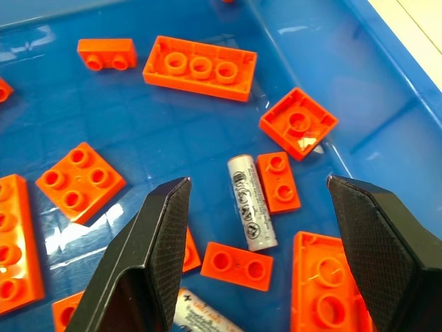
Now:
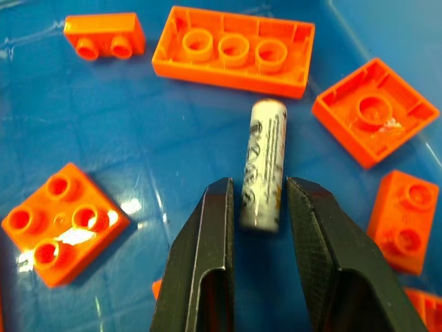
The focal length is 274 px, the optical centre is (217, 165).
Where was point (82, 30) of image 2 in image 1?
[91, 49]
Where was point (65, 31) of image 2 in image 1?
[79, 49]
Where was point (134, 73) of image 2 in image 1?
[128, 80]
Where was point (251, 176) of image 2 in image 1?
moved
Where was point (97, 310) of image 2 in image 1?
[103, 241]
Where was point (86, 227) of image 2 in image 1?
[97, 184]
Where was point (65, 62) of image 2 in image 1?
[75, 70]
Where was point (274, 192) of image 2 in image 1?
moved
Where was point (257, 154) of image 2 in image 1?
moved
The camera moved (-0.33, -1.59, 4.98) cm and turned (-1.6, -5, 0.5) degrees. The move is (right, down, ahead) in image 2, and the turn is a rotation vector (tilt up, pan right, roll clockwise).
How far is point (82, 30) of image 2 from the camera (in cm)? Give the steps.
Same point in image 1: (91, 49)
Lens distortion: small
Without the rotation = (91, 49) rotated by (1.6, 5, -0.5) degrees = (117, 45)
Shift in x = 117 - 82 = 35 px
Pixels from centre = 117 - 217 = -100 px
Depth = (focal length × move right - pixels from centre × move ahead) / shift = (274 × (-0.33) - (-100) × 4.98) / 35 = (-90.42 - (-498)) / 35 = 407.58 / 35 = 11.6 cm
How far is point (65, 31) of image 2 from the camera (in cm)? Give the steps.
Same point in image 1: (79, 49)
Lens distortion: small
Without the rotation = (79, 49) rotated by (1.6, 5, -0.5) degrees = (105, 46)
Shift in x = 105 - 65 = 40 px
Pixels from centre = 105 - 217 = -112 px
Depth = (focal length × move right - pixels from centre × move ahead) / shift = (274 × (-0.33) - (-112) × 4.98) / 40 = (-90.42 - (-557.76)) / 40 = 467.34 / 40 = 11.7 cm
